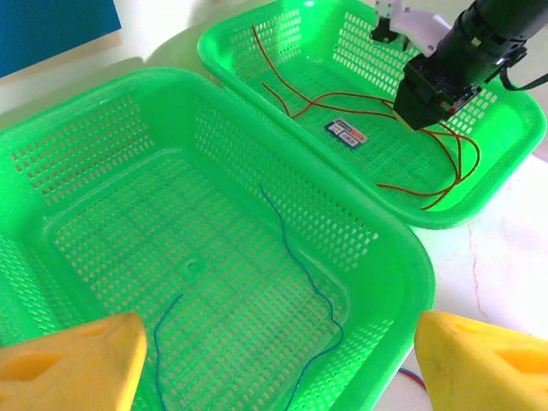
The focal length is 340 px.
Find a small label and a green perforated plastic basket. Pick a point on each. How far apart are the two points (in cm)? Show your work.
Small label: pixel (348, 134), depth ≈ 46.2 cm
Green perforated plastic basket: pixel (320, 47), depth ≈ 54.1 cm
Offset in the image plane ≈ 16.0 cm
Depth offset = 54.1 - 46.2 = 7.9 cm
Straight-line distance = sqrt(offset in the image plane^2 + depth offset^2) = sqrt(16.0^2 + 7.9^2) = 17.8 cm
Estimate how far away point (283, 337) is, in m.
0.314
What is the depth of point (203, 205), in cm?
38.6
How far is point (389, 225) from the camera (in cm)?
28.1
